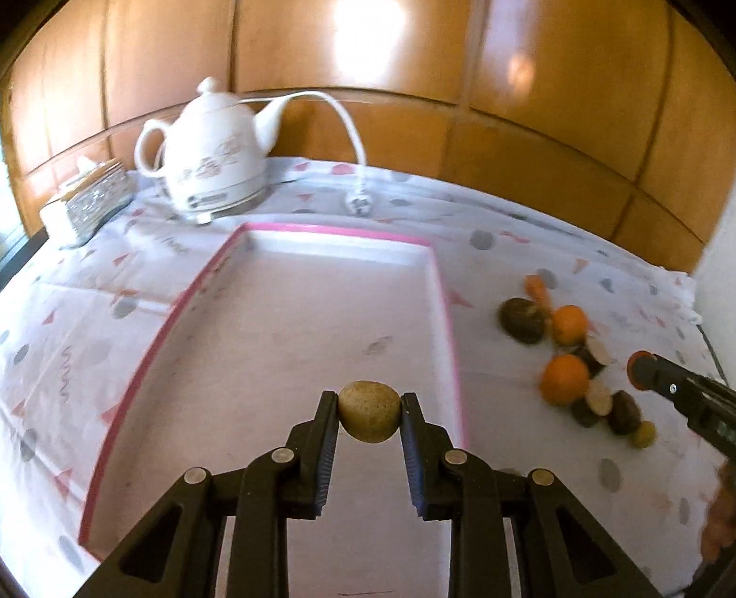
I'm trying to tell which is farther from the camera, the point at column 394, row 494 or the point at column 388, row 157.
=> The point at column 388, row 157.
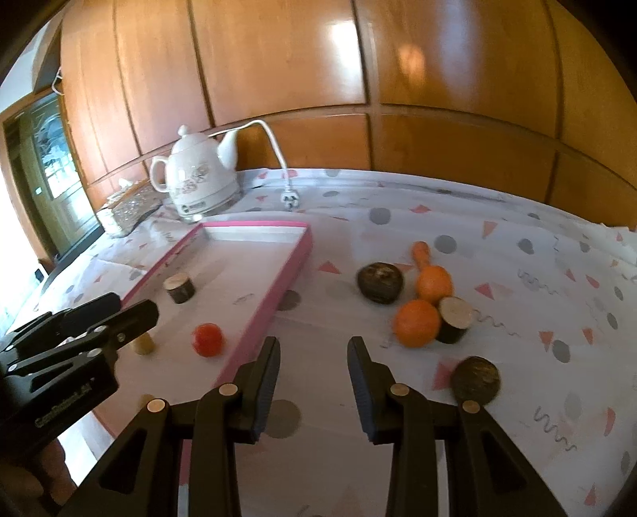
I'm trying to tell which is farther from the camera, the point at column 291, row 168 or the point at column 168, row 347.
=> The point at column 291, row 168.
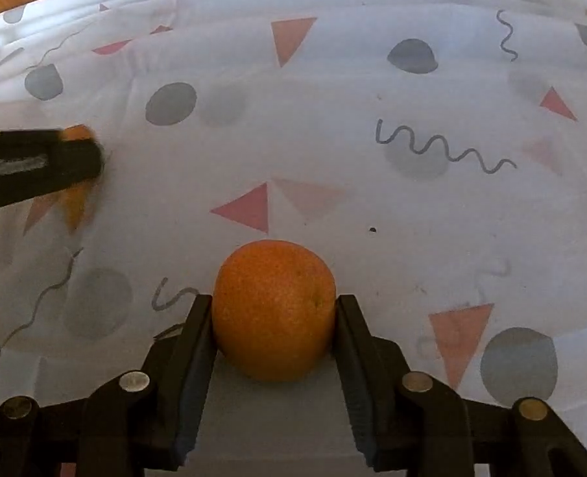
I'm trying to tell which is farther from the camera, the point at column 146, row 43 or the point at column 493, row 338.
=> The point at column 146, row 43.
